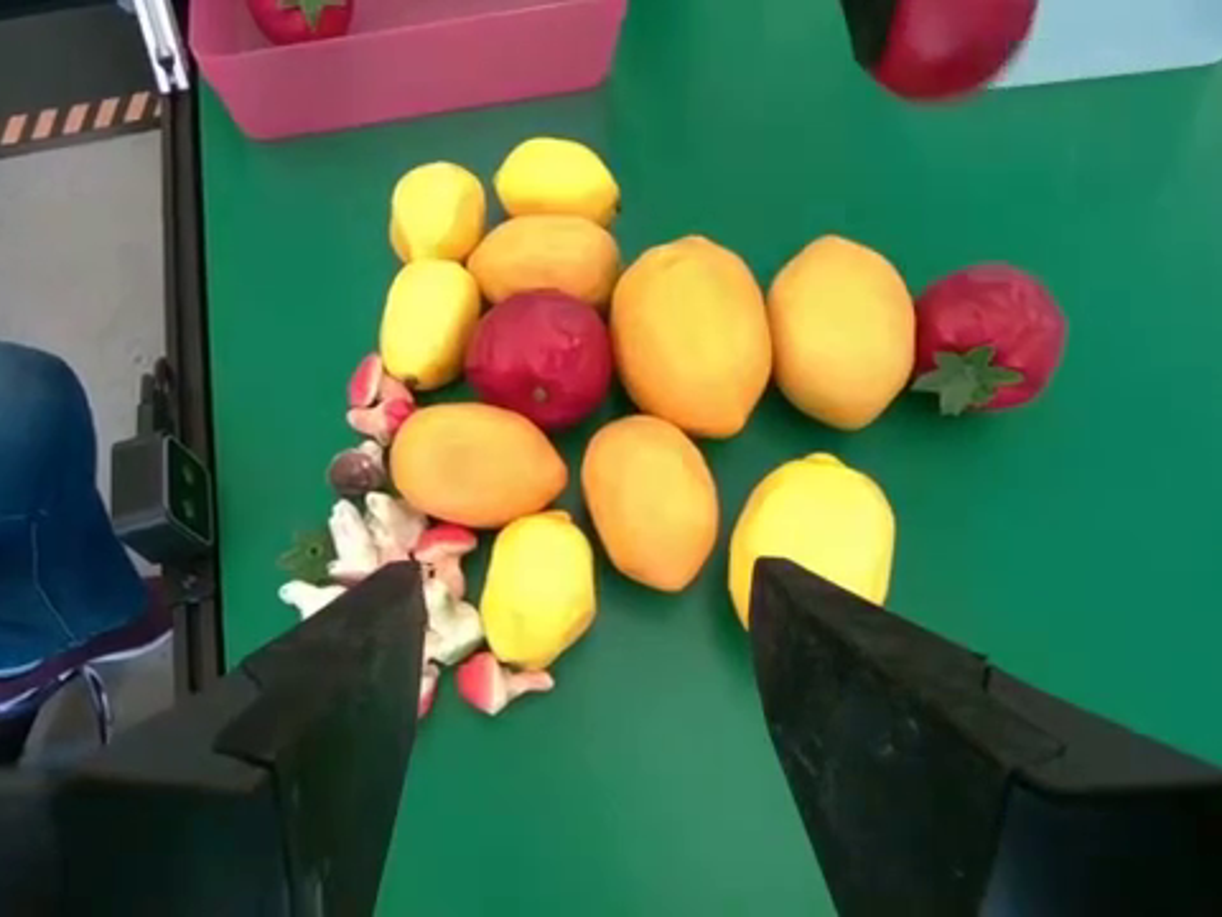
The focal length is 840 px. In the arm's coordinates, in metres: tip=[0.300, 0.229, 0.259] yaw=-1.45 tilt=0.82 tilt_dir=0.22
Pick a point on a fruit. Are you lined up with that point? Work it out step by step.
Fruit: pixel (686, 309)
Spot straight below the gripper: (607, 786)
Gap right in the image ≈ 0.044 m
Gap up in the image ≈ 0.197 m
Image right, in the arm's axes = (cos(yaw), sin(yaw)) = (cos(-1.45), sin(-1.45)) = (0.121, -0.993)
Image up, in the arm's axes = (-sin(yaw), cos(yaw)) = (0.993, 0.121)
Move = gap right × image right + gap up × image up = 0.044 × (0.121, -0.993) + 0.197 × (0.993, 0.121) = (0.201, -0.020) m
Goal = tip + move = (0.300, 0.229) + (0.201, -0.020) = (0.501, 0.209) m
Length of the move = √(0.201² + (-0.020)²) = 0.202 m
Lined up (within 0.02 m)? 0.202 ≥ 0.02, so no
